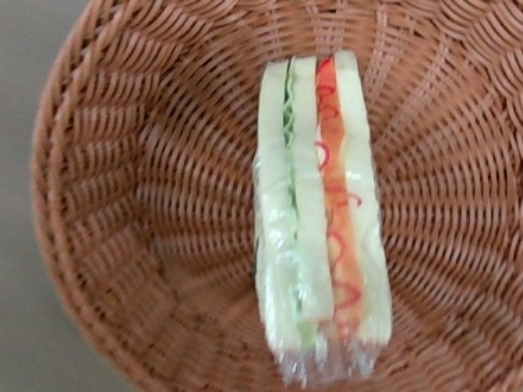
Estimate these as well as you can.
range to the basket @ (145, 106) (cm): 30
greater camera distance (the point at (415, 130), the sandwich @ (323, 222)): point at (415, 130)
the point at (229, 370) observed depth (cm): 33
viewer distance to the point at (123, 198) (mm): 315
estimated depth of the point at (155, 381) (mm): 305
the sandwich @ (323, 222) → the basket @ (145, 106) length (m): 0.14
